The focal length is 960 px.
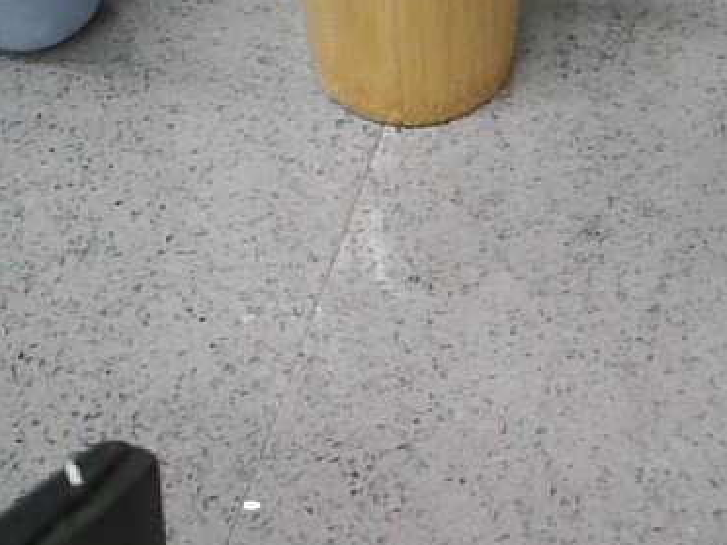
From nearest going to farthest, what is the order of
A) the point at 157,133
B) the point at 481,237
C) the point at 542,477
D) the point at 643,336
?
the point at 542,477, the point at 643,336, the point at 481,237, the point at 157,133

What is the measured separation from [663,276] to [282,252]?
0.130m

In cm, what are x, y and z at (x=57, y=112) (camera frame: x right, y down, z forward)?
(-11.5, -6.1, 37.7)

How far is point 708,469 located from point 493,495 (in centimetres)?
6.4

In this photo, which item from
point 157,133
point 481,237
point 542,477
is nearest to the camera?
point 542,477

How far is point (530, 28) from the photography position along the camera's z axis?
38.3 centimetres

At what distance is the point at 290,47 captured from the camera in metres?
0.387

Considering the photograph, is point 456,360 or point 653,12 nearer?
point 456,360

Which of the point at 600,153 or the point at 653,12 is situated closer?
the point at 600,153

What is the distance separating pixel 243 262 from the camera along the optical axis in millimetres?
333

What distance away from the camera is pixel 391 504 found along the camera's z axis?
28.3 cm

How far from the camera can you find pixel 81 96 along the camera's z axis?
0.381m

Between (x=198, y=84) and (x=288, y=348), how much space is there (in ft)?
0.407

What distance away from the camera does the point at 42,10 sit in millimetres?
376

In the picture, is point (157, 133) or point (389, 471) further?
point (157, 133)

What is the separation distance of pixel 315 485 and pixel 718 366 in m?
0.130

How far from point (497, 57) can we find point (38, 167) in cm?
17.2

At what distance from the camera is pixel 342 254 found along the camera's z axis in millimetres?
331

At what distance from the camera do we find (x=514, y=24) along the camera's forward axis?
0.350m

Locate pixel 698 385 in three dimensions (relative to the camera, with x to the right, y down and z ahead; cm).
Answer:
(10.4, 3.5, 29.3)

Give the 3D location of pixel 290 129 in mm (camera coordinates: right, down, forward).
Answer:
(-27, -54, 363)

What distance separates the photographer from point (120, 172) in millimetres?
359

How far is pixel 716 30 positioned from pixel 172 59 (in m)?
0.218
